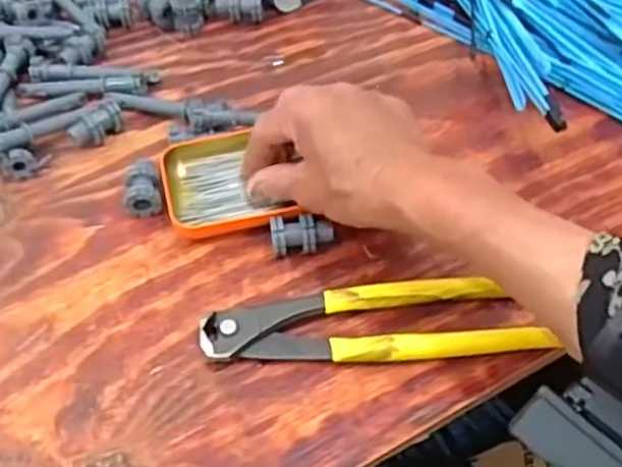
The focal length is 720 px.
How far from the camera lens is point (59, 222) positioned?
47.2 centimetres

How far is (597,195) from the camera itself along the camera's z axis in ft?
1.60

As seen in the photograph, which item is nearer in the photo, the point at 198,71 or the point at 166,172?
the point at 166,172

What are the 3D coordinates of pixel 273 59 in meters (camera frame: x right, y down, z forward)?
(-0.030, -0.139, 0.577)

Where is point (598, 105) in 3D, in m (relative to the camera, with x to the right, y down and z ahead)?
(0.213, -0.095, 0.538)

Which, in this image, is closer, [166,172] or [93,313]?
[93,313]

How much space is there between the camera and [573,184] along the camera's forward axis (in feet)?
1.61

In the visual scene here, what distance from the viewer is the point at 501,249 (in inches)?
13.15

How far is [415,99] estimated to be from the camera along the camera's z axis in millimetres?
553

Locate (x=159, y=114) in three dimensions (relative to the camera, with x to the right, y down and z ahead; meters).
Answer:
(-0.113, -0.088, 0.535)

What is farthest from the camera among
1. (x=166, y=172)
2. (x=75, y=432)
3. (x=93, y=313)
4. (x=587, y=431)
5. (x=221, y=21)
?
(x=221, y=21)

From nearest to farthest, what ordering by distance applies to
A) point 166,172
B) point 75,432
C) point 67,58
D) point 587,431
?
1. point 587,431
2. point 75,432
3. point 166,172
4. point 67,58

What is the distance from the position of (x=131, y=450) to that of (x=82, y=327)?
85 millimetres

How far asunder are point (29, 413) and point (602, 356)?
0.29 m

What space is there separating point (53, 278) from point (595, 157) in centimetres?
37.1

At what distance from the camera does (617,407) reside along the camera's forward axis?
1.014ft

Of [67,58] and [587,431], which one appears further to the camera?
[67,58]

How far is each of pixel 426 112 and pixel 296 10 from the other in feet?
0.55

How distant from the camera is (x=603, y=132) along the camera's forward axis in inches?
20.60

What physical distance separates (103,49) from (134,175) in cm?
16.5

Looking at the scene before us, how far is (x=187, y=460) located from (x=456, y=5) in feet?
1.41

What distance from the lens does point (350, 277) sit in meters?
0.44

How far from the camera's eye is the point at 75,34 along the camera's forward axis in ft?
1.88
